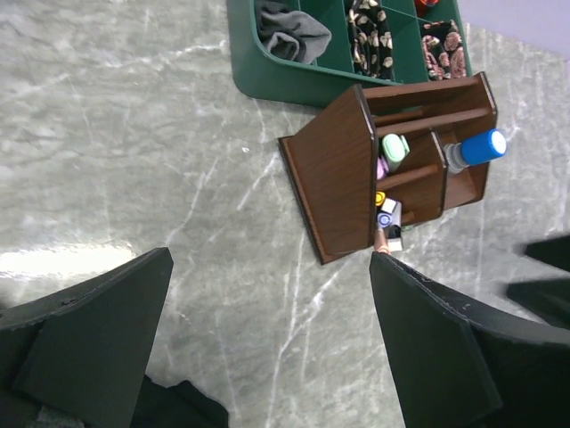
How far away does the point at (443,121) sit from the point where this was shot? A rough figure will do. roughly 32 centimeters
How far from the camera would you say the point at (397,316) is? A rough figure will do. roughly 11 centimeters
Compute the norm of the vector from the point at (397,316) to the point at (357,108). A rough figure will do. roughly 21 centimeters
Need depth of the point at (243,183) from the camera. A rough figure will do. roughly 37 centimeters
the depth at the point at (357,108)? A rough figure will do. roughly 28 centimeters
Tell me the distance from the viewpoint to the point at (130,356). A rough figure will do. roughly 11 centimeters
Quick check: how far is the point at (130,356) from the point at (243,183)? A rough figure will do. roughly 27 centimeters
